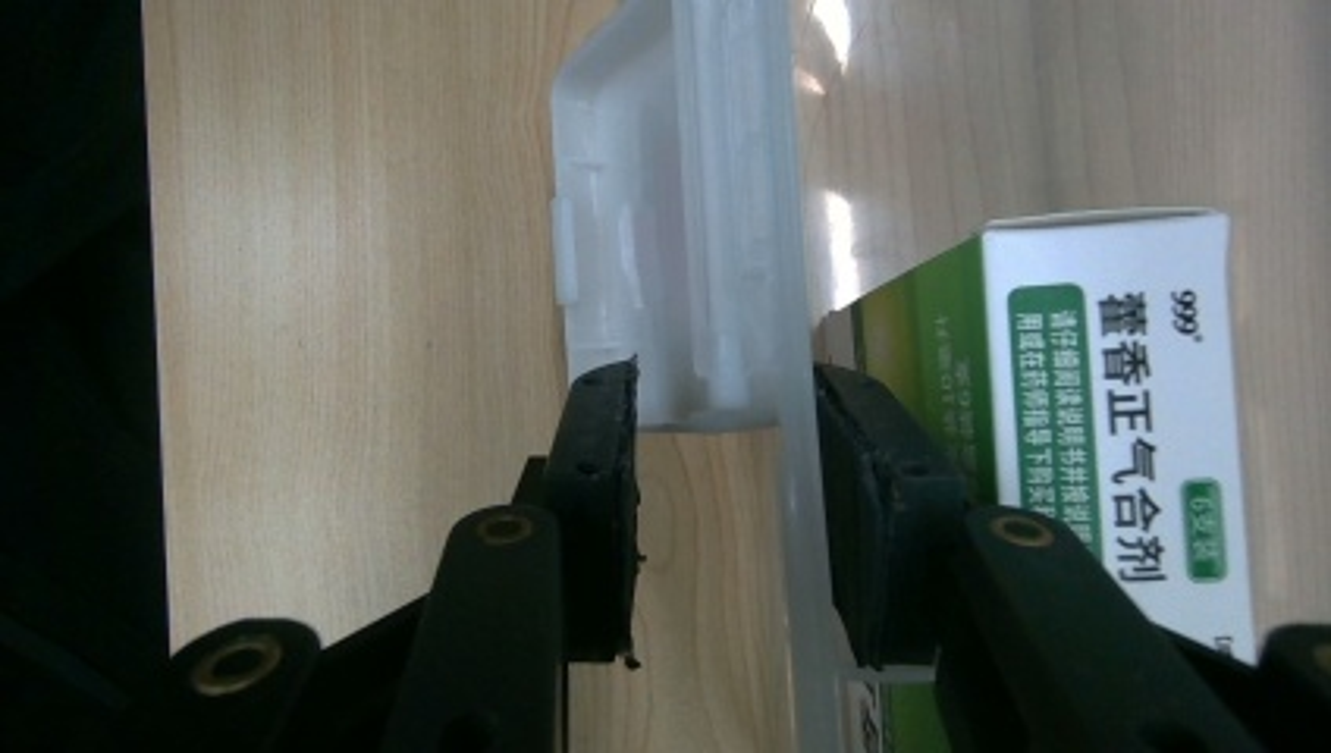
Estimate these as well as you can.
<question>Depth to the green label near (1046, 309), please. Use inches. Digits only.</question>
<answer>3.1</answer>
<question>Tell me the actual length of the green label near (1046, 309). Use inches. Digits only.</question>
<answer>1.1</answer>
